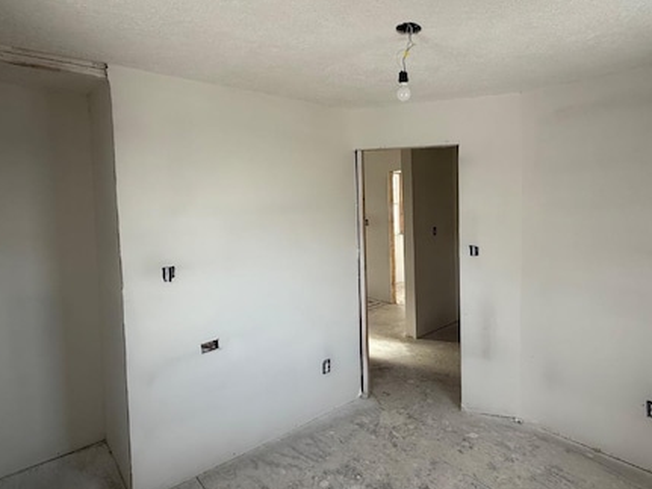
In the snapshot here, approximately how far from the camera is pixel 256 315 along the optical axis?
289 centimetres

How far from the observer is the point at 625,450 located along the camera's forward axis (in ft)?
8.09

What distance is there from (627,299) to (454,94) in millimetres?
1687

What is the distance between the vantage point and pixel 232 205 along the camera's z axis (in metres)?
2.69

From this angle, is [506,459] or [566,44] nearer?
[566,44]

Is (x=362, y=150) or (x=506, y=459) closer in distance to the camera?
(x=506, y=459)

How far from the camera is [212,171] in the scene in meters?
2.59

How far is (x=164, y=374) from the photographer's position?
252 centimetres

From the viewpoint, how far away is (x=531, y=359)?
2.88m

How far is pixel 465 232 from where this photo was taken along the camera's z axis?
9.97ft

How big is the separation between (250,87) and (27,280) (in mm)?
1819

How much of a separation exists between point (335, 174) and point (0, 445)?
268 centimetres

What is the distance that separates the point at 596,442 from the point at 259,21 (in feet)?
10.1

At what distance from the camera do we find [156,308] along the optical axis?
2458 mm

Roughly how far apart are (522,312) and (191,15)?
268 centimetres

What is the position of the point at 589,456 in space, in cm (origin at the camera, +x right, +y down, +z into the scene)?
(165, 131, 257)

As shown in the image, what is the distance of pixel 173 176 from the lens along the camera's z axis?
8.02 feet

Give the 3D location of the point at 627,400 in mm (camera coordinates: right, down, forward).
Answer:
(1815, 929, 2424)

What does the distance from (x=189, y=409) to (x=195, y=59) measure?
1.97 m

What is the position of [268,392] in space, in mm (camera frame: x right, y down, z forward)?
(-373, 994, 2988)

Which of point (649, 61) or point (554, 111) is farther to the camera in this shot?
point (554, 111)

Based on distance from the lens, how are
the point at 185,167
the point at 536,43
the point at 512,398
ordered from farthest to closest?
the point at 512,398 → the point at 185,167 → the point at 536,43

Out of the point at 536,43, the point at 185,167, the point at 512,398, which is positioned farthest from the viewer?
the point at 512,398
